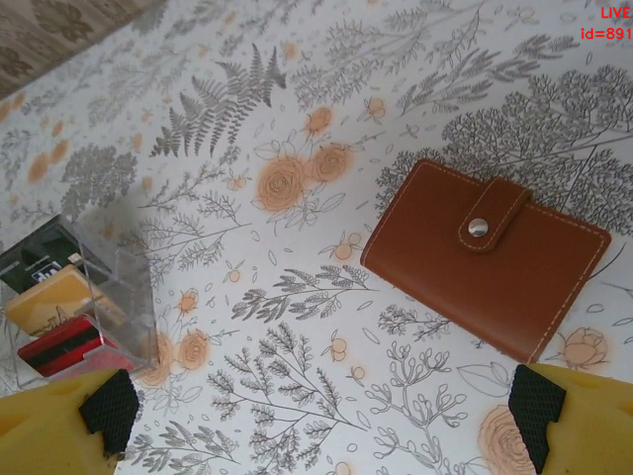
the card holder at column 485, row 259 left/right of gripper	Right
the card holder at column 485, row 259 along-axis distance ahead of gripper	4.1in
